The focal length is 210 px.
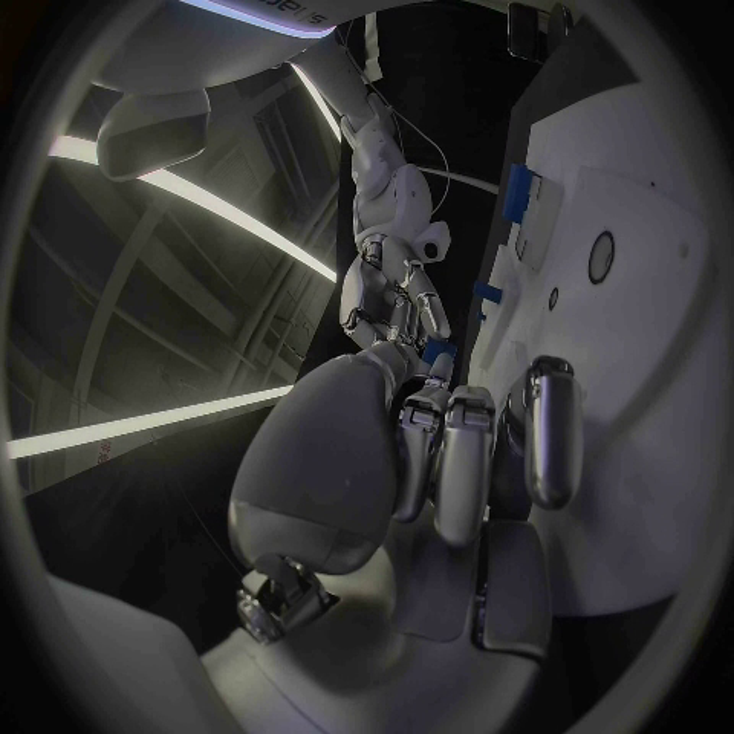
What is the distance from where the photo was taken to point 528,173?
157 mm
